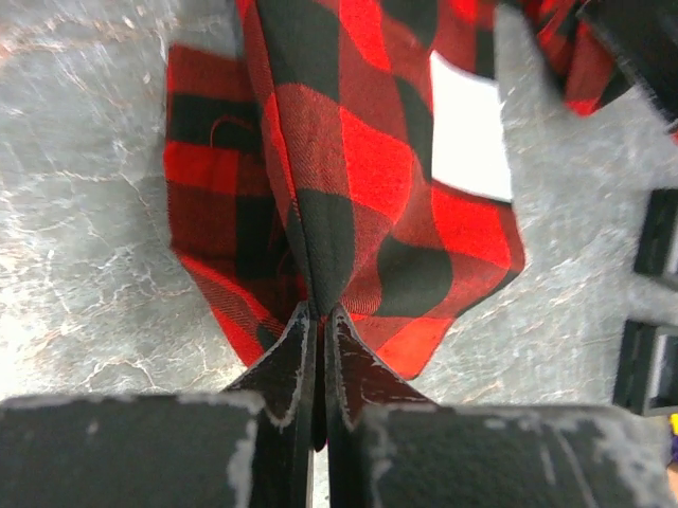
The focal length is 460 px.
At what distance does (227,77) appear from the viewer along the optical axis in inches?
7.73

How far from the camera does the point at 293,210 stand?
5.83 inches

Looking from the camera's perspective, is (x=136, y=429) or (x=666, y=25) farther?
(x=666, y=25)

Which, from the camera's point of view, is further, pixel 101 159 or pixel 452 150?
pixel 452 150

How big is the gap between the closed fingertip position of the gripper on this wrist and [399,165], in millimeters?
65

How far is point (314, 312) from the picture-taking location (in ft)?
0.435

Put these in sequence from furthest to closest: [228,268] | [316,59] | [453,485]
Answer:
[228,268] > [316,59] > [453,485]

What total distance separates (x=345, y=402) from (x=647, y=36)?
0.865 ft

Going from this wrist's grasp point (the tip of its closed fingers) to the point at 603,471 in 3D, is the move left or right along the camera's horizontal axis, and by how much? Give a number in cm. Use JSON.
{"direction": "right", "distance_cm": 2.3}

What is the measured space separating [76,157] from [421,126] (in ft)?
0.476

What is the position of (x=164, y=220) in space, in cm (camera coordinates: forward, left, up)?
(19.1, 7.4, 1.4)

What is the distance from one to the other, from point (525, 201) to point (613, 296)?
0.123m

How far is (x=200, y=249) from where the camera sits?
0.638ft

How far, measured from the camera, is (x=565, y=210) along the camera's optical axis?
0.313m

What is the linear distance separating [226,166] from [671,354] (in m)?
0.390

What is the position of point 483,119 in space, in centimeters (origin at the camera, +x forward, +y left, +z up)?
(25.8, -8.1, 7.6)

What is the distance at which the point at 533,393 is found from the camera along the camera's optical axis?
0.312 metres

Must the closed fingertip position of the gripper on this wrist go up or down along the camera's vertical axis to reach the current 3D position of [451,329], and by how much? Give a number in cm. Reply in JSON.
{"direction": "down", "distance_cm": 2.6}

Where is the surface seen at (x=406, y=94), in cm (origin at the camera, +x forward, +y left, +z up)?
(20.2, -2.9, 7.0)

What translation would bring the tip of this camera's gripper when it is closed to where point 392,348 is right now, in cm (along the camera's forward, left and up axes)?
(4.9, -2.8, -2.2)

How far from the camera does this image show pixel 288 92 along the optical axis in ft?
0.498

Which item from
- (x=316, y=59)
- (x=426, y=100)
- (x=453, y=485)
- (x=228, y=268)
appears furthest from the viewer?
(x=426, y=100)

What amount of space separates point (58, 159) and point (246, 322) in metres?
0.095

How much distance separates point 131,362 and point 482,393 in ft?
0.681

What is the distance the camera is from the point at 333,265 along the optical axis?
144mm

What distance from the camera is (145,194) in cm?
18.7

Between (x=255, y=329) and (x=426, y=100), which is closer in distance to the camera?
(x=255, y=329)
